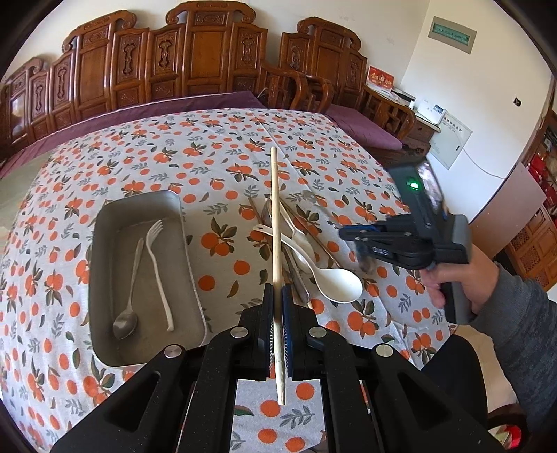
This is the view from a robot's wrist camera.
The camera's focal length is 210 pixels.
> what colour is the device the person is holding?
Black and grey
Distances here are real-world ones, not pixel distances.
> What distance separates the point at [292, 96] from the point at [245, 140]? Answer in a sentence.
The point at [292, 96] and the point at [245, 140] sit about 54.4 cm from each other.
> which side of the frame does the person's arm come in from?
The arm comes in from the right side.
> What's the depth to the point at [350, 356]? Tell me briefly.
The point at [350, 356] sits 6.5 cm from the camera.
> The point at [245, 140] nearer to the lens than the tray at [104, 223]?
No
> Straight-line distance, the point at [240, 284] to the tray at [104, 223]? Answer in a sentence.
In the real scene, the point at [240, 284] and the tray at [104, 223] are separated by 20.5 cm, point to point.
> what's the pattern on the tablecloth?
It has a floral print with orange blooms and small leaves on a pale background.
